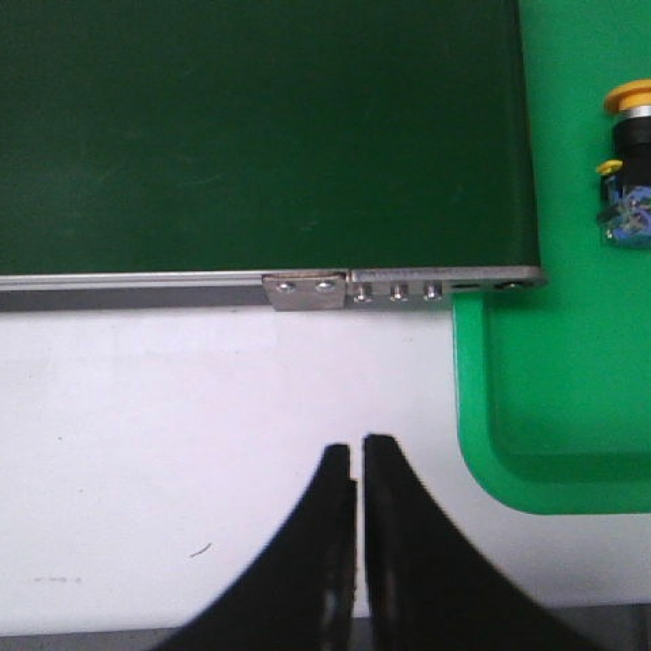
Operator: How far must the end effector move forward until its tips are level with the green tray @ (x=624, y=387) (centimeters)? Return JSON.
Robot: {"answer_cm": 19.1}
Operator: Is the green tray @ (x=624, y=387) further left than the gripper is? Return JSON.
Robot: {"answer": false}
